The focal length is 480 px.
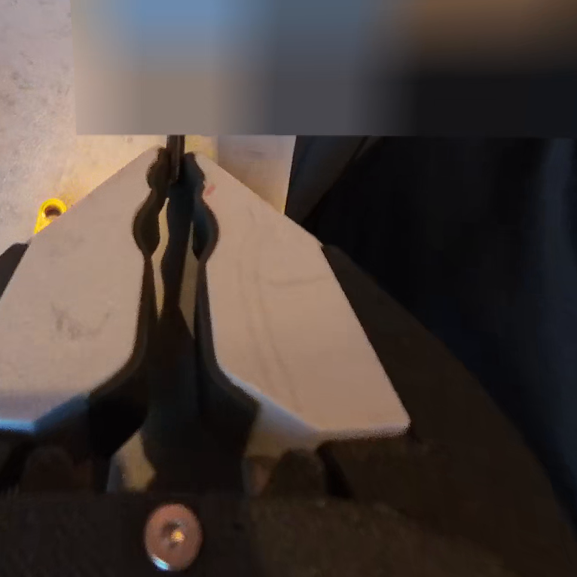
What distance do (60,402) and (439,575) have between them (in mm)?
47

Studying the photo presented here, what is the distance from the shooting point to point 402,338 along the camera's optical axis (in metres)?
0.085

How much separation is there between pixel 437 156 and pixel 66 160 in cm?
16.3

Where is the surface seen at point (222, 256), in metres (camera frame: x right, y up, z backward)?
(-0.013, 0.007, -0.092)

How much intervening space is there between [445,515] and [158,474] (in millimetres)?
96

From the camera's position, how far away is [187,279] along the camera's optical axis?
146mm

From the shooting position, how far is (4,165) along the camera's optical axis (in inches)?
4.88

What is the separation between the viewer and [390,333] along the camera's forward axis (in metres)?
0.085

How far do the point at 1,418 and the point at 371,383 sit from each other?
2.04 inches

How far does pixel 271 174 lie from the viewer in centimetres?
16.1

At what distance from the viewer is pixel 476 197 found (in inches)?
8.06

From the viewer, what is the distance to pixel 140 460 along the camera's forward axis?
0.454 ft

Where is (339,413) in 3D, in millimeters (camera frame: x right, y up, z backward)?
(6, -16, -73)

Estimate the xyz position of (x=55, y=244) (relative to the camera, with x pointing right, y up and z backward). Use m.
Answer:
(-0.046, 0.008, -0.087)

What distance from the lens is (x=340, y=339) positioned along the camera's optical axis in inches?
3.23

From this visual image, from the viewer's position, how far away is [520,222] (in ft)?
0.619
